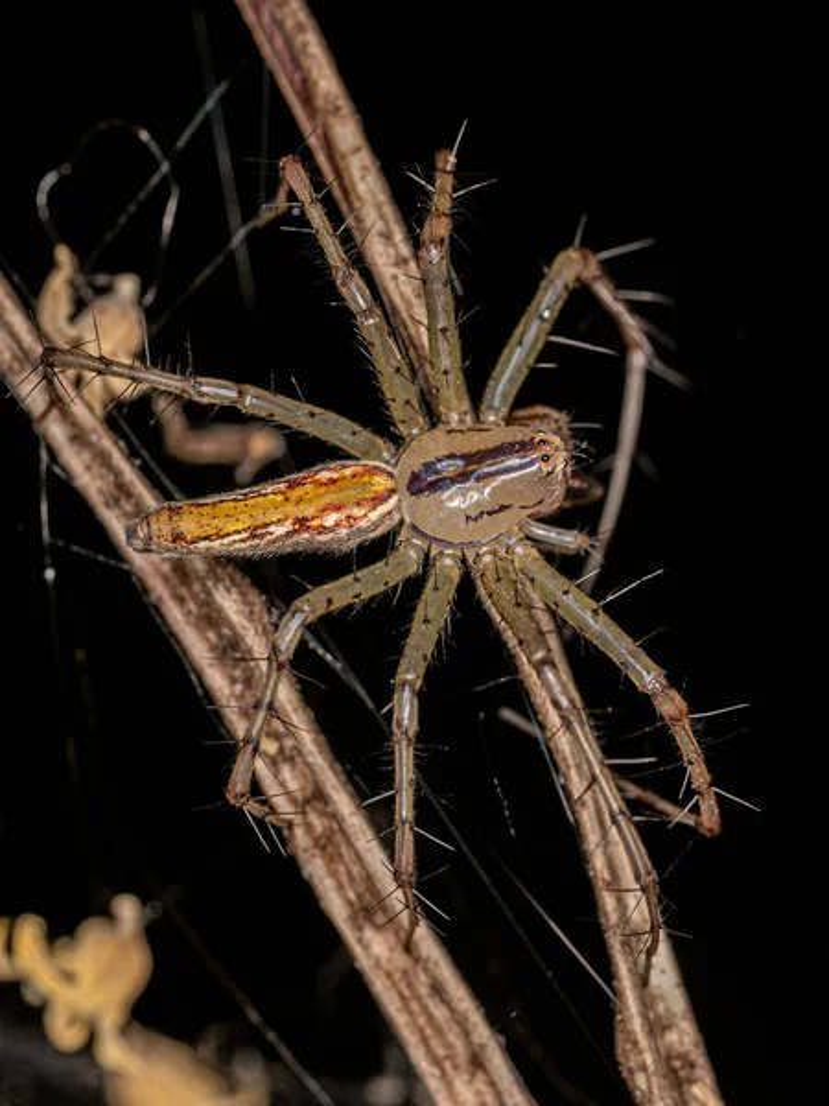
the lynx spider located at x=432, y=505 - width - 12 mm
true length of the lynx spider located at x=432, y=505 - 19 mm
the lynx spider located at x=432, y=505 depth (from camera) - 45 mm
